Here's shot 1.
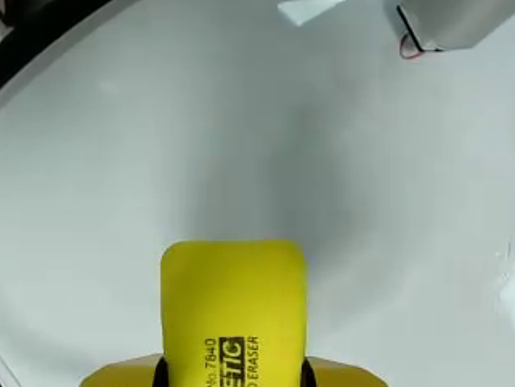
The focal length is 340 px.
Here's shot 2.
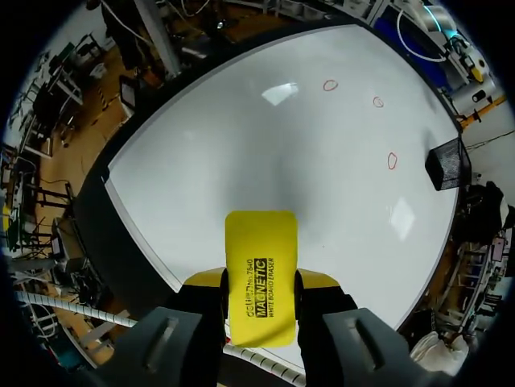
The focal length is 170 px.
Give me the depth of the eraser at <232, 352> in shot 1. It's 9.4 cm away.
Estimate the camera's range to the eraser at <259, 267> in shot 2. It's about 9.4 cm away.
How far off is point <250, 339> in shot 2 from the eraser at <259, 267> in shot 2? 5.7 cm
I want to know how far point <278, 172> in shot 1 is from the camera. 19.1 cm or so.
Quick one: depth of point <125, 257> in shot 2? I'd say 17.6 cm.
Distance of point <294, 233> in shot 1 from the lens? That's 18.7 cm.
